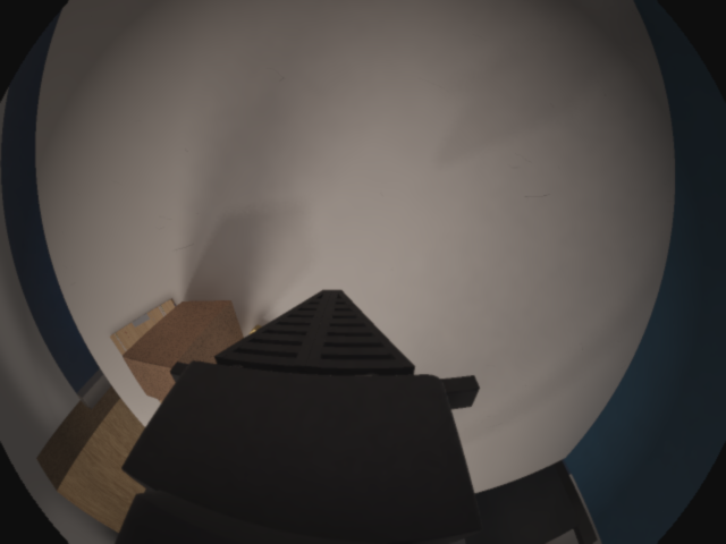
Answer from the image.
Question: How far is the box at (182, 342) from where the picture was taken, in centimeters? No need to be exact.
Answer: It's 14 centimeters away.

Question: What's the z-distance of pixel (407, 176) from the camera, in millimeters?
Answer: About 164 millimeters from the camera.

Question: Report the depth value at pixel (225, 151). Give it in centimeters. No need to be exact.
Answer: 16 centimeters, roughly.

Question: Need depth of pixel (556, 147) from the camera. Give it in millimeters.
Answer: It's roughly 148 millimeters from the lens.

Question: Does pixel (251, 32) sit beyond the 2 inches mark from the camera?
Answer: Yes.

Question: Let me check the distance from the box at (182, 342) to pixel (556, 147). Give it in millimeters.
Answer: About 332 millimeters, straight-line.

